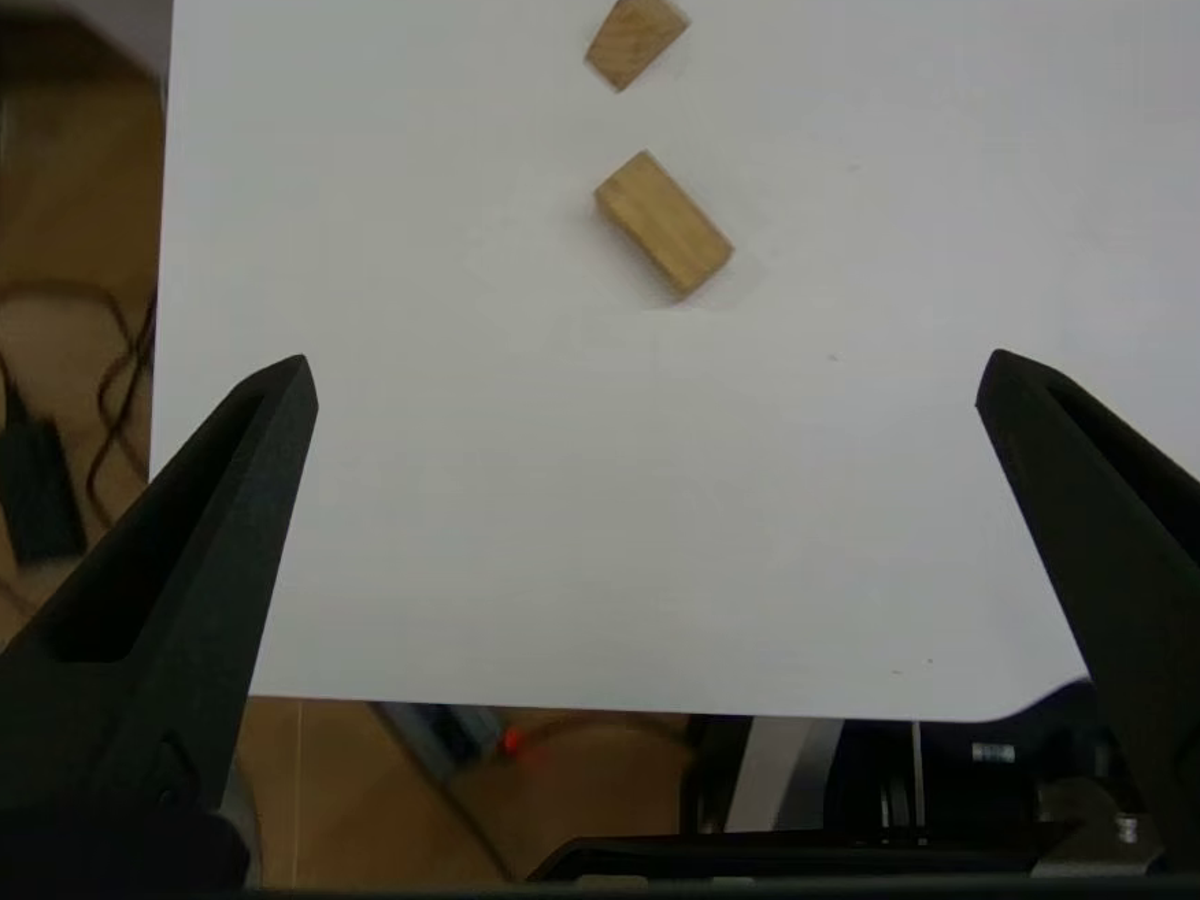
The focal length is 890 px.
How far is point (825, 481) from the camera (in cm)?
40.6
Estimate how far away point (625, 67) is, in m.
0.41
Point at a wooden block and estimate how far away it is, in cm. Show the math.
Location: (640, 196)
Edges: (615, 171), (710, 276)
Span in pixels = √((710 - 615)² + (276 - 171)²) = 142 px
Physical span ≈ 6.1 cm
Distance = focal length · physical span / span in pixels = 890 · 6.1 / 142 = 38.2 cm
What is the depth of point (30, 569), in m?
1.13
